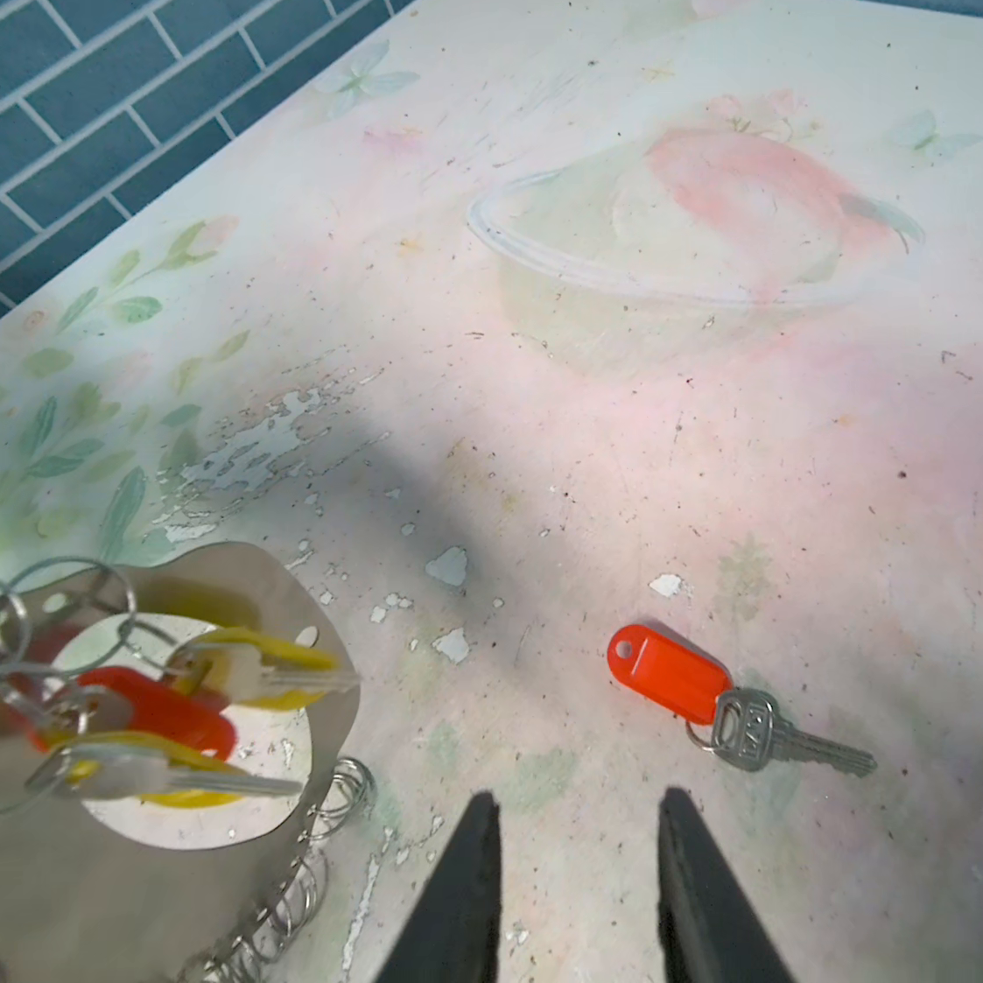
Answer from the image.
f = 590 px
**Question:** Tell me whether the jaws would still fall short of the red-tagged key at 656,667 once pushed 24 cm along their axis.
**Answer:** No

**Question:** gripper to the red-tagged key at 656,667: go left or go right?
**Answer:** right

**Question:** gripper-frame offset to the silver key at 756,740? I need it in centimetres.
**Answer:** right: 6.8, then down: 8.4, then forward: 8.7

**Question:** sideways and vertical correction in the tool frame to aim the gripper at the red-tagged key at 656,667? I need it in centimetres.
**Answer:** right: 3.4, then down: 7.0

